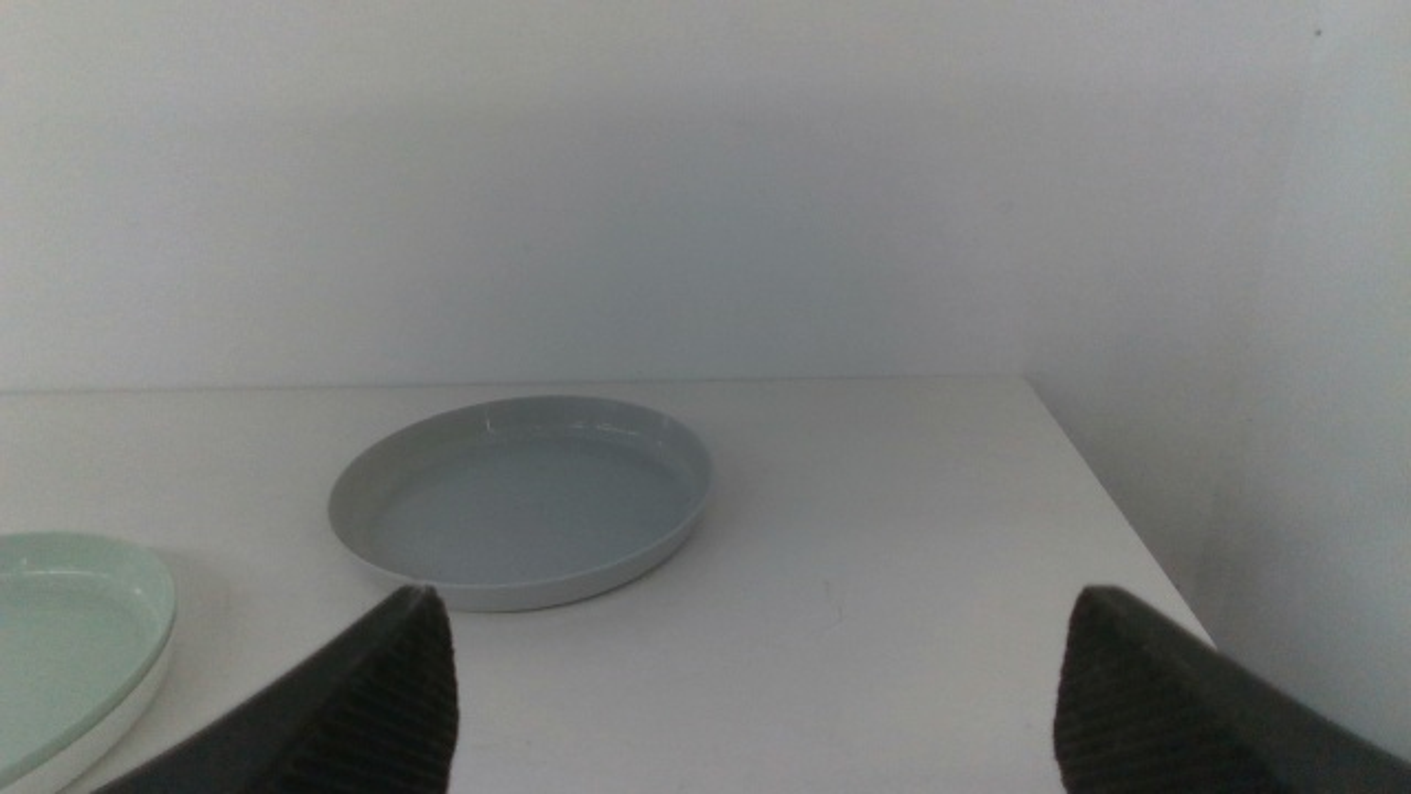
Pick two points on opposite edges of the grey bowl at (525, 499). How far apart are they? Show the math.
True span ≈ 18.2 cm
Edges: (333, 527), (709, 480)
Span in the image = √((709 - 333)² + (527 - 480)²) = 379 px
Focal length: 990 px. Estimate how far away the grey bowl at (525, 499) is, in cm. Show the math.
Depth = focal length × true span / span in the image = 990 × 18.2 / 379 = 47.5 cm
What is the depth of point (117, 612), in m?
0.428
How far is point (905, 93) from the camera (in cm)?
57.7
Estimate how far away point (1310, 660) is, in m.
0.557
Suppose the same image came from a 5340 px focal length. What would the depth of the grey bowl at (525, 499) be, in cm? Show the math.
Depth = focal length × true span / span in the image = 5340 × 18.2 / 379 = 256.4 cm
